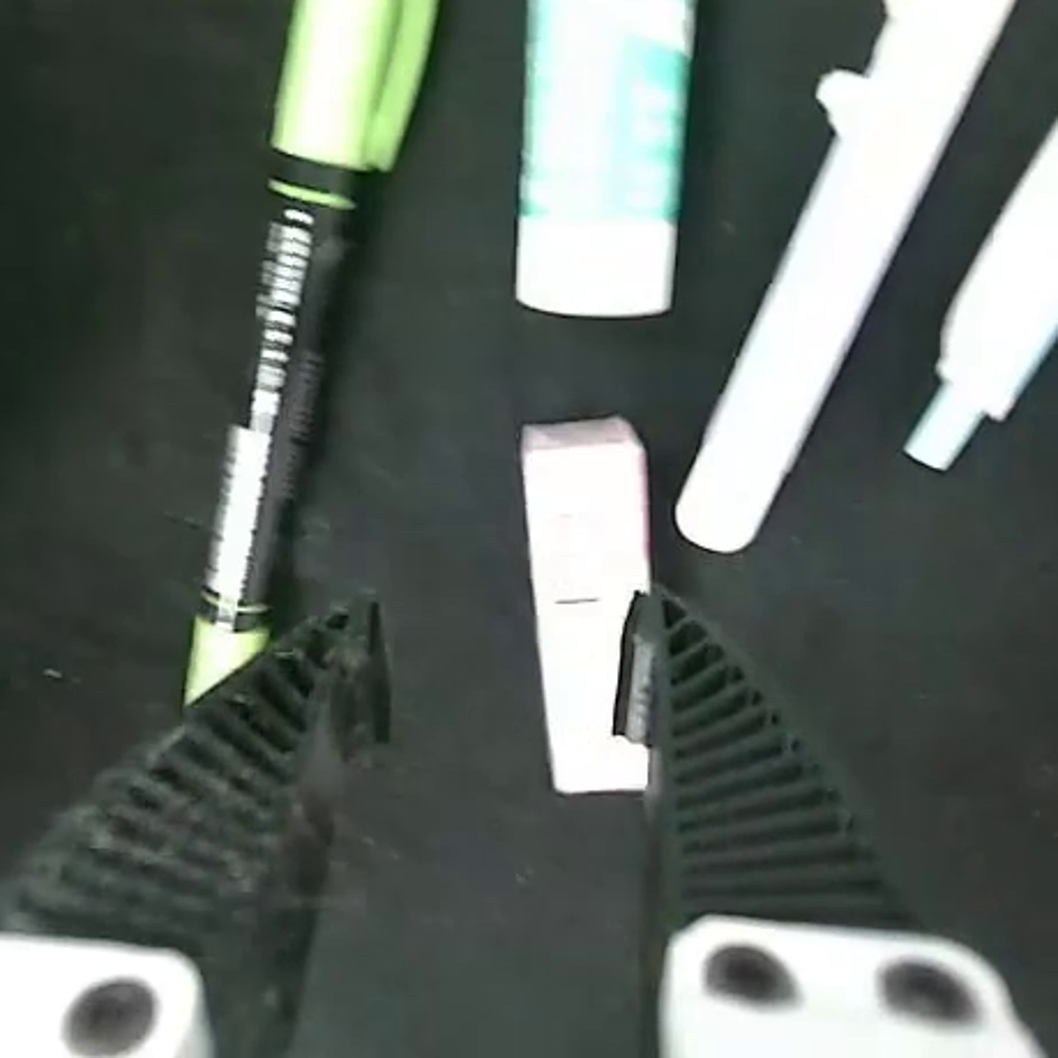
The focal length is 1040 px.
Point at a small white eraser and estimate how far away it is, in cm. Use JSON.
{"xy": [582, 469], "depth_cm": 15.2}
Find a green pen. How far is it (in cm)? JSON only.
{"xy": [367, 3], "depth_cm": 13.5}
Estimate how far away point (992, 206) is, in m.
0.153
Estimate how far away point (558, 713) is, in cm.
16.6
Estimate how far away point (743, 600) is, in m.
0.175
